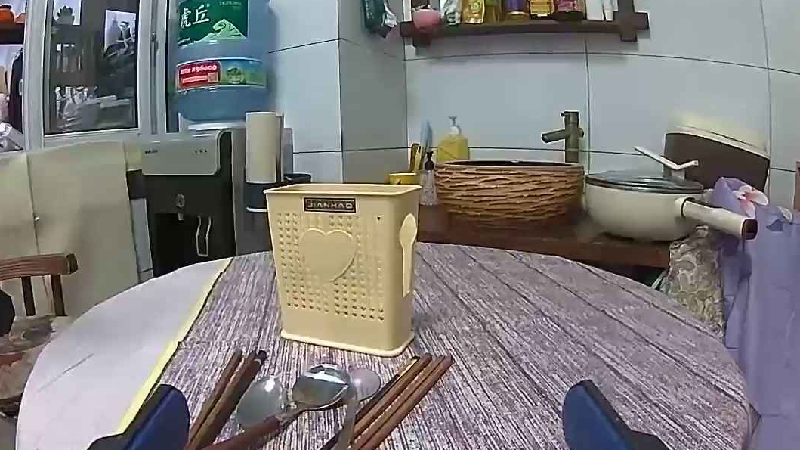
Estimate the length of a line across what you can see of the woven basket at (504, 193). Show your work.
Real span ≈ 14.1 cm
Edge pixels: (509, 161), (509, 225)
Span in the image = 225 − 161 = 64 px
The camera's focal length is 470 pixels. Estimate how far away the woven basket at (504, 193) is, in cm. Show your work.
Depth = focal length × real span / span in the image = 470 × 14.1 / 64 = 103.5 cm
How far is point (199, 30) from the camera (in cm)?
100.5
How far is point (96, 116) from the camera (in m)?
1.077
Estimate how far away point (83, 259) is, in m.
1.026
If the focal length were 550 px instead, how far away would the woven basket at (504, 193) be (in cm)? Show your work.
Depth = focal length × real span / span in the image = 550 × 14.1 / 64 = 121.2 cm
